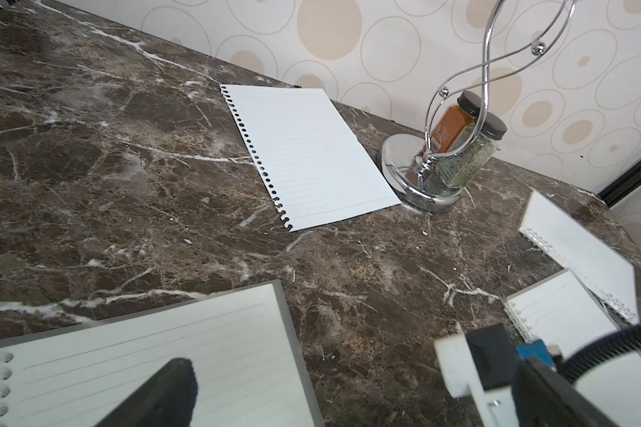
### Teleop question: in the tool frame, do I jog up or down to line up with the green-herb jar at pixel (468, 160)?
down

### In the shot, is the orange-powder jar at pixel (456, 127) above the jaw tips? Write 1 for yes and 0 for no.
1

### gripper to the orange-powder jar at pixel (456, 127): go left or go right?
right

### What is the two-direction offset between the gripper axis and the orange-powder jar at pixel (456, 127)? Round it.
0.15 m right, 0.04 m down

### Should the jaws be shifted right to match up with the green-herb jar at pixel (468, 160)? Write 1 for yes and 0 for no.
1

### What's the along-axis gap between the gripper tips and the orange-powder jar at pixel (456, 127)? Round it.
about 0.39 m

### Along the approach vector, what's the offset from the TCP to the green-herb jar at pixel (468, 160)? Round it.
about 0.36 m

